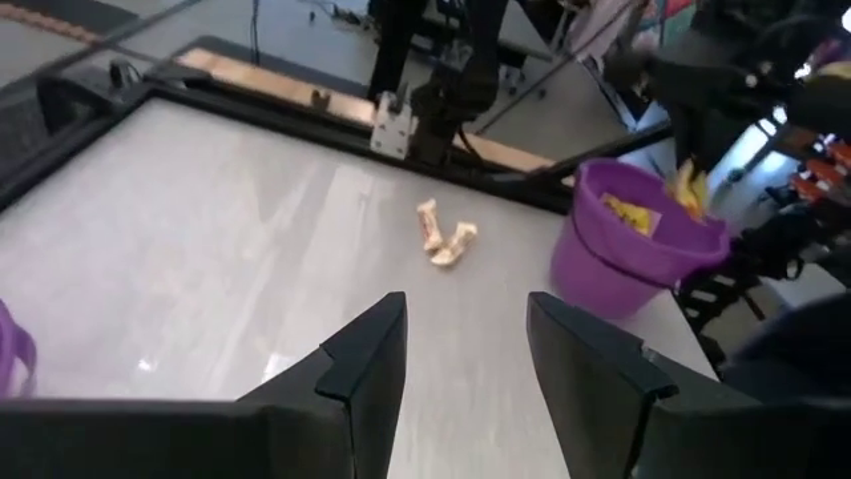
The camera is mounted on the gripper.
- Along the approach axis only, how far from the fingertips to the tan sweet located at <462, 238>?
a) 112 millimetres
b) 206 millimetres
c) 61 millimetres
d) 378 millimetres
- d) 378 millimetres
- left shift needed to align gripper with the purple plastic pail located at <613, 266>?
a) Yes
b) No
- b) No
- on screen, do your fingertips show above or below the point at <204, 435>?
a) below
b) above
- b) above
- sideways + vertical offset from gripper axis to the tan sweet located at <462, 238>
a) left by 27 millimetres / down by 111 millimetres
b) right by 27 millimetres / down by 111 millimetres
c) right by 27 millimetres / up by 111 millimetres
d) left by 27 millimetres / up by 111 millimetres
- b) right by 27 millimetres / down by 111 millimetres
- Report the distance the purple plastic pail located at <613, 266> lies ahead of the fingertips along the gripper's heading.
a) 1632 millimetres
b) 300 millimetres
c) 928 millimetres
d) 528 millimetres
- b) 300 millimetres
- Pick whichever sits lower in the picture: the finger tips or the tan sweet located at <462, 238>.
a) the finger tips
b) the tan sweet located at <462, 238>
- a) the finger tips
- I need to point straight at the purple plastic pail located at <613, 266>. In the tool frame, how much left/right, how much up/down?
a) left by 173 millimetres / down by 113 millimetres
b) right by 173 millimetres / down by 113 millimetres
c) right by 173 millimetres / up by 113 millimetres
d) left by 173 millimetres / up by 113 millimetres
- b) right by 173 millimetres / down by 113 millimetres
